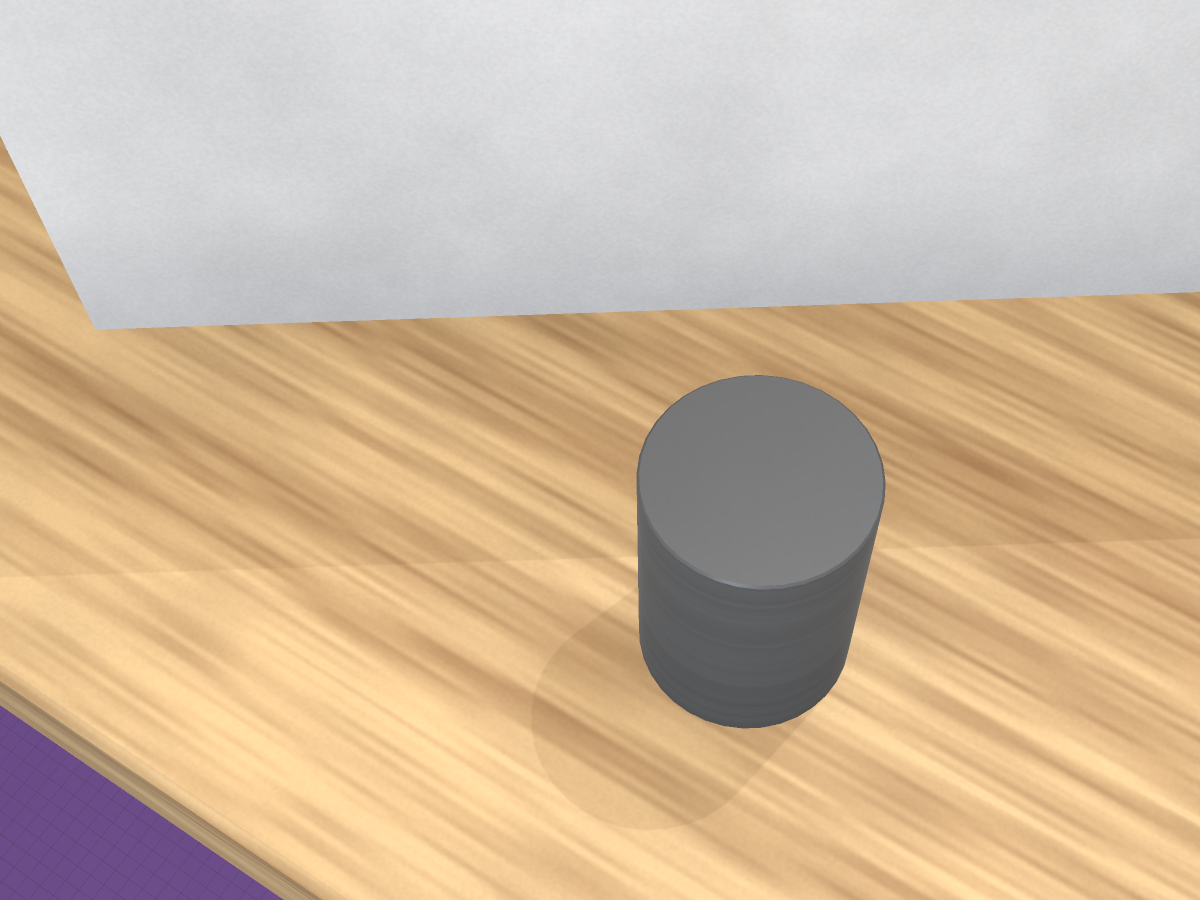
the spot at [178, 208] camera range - 289 mm
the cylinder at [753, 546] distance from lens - 233 mm
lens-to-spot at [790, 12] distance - 253 mm
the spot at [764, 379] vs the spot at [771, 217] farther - the spot at [771, 217]
